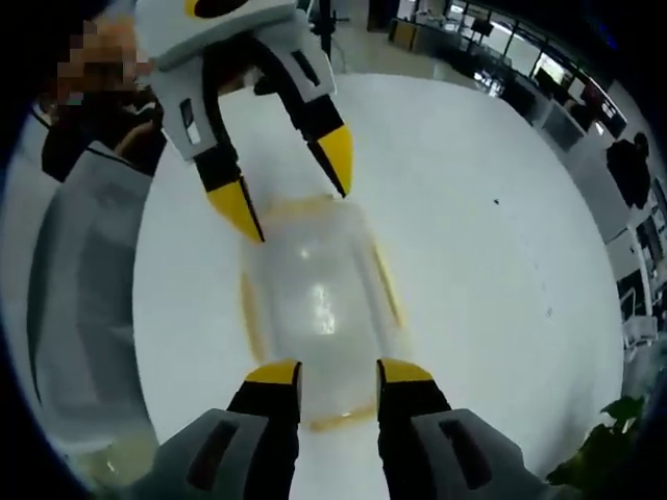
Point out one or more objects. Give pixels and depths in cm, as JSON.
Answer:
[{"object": "counter", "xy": [490, 271], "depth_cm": 24.8}, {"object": "container", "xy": [317, 302], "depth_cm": 22.6}]

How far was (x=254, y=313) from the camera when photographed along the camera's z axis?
218mm

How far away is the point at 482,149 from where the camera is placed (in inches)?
14.07

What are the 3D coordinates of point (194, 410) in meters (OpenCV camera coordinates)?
(-0.163, 0.177, 0.165)

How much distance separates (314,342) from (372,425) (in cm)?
11.2

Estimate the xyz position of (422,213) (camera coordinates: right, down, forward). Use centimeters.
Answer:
(11.4, -5.8, 27.6)

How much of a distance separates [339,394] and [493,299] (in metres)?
0.22

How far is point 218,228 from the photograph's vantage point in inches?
10.03

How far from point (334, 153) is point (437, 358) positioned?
223mm

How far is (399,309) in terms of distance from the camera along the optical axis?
0.23m

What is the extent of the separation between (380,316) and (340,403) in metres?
0.10

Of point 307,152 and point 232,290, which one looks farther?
point 307,152

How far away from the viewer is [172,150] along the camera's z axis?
0.32m

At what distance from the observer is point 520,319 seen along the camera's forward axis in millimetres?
222

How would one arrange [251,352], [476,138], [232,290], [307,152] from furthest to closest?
[476,138] → [307,152] → [232,290] → [251,352]

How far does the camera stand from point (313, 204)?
0.27 metres

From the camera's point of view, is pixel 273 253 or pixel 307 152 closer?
pixel 273 253

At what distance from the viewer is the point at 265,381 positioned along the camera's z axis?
7.8 centimetres
